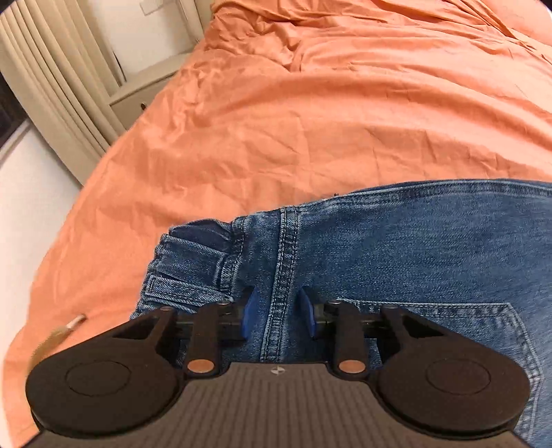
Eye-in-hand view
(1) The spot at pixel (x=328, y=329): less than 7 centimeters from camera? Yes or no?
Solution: No.
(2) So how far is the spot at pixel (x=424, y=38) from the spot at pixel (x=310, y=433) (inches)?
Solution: It's about 24.2 inches.
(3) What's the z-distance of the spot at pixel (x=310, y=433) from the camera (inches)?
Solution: Somewhere near 1.5 inches.
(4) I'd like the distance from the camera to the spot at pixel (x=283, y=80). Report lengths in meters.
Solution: Roughly 0.264 meters from the viewpoint.
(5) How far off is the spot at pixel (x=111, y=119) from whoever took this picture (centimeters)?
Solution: Approximately 87.6 centimeters.
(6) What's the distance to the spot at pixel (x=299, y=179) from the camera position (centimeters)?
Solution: Around 19.2 centimeters.
